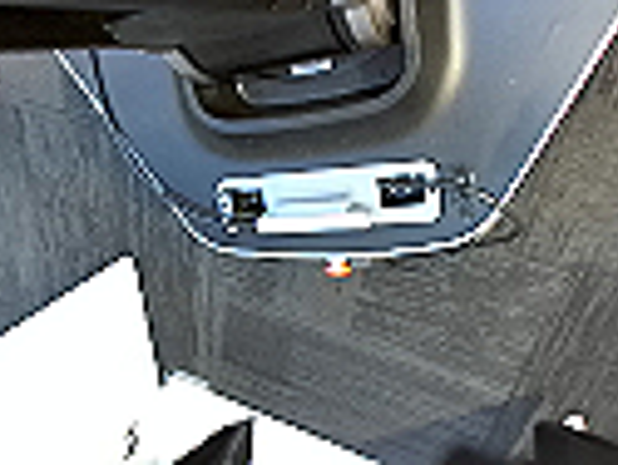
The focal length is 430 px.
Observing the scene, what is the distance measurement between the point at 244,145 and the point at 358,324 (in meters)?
0.50

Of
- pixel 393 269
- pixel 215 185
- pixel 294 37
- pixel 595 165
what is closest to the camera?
pixel 294 37

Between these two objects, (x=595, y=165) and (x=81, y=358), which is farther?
(x=81, y=358)

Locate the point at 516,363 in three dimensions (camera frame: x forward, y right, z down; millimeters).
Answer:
(725, 357, 225)

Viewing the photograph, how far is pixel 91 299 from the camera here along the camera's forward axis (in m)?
0.86

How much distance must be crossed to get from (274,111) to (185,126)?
0.10 meters

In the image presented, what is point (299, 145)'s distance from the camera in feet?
1.32

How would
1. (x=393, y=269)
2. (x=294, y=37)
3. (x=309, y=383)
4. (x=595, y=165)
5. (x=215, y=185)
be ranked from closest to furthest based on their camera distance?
(x=294, y=37), (x=215, y=185), (x=595, y=165), (x=393, y=269), (x=309, y=383)

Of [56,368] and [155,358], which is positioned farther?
[155,358]

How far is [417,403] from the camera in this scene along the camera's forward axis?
2.748ft

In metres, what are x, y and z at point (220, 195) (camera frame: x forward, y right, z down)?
(0.451, -0.092, -0.038)

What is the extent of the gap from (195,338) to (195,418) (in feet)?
0.67

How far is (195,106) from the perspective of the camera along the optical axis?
0.40 m

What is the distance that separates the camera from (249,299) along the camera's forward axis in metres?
0.90

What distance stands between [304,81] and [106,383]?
2.643 ft

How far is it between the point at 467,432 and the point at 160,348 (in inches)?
28.45

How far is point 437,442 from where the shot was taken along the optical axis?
0.86 m

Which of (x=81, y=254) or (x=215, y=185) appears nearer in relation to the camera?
(x=215, y=185)

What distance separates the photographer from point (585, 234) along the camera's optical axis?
1.967 ft

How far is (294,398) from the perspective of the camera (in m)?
0.95

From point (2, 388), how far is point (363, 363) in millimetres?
607

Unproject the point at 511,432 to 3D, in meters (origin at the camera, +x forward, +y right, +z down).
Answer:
(0.787, 0.379, 0.375)

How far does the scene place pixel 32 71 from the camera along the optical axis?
2.918 ft
